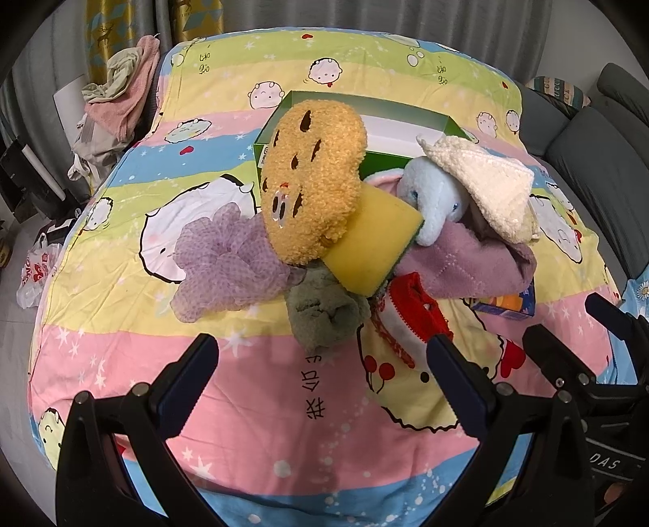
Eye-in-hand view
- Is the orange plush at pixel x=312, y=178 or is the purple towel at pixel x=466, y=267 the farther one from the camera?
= purple towel
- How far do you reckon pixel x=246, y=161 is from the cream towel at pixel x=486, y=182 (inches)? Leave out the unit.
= 11.8
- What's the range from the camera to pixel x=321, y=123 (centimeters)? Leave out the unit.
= 13.0
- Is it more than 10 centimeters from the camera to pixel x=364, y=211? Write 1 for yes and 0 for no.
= 1
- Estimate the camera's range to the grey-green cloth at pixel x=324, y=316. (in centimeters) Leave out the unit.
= 16.2
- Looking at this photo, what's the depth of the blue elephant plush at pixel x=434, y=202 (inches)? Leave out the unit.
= 6.6
